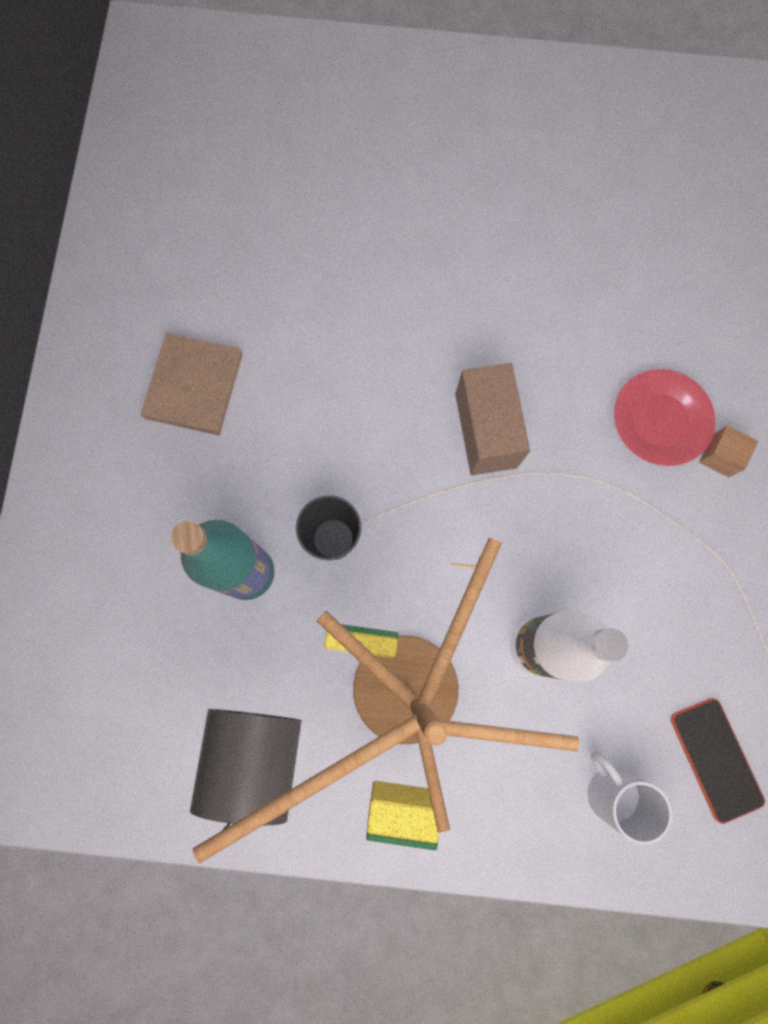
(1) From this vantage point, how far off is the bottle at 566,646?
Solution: Approx. 709mm
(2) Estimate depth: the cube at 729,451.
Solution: Approx. 937mm
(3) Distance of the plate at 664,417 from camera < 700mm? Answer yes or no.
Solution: No
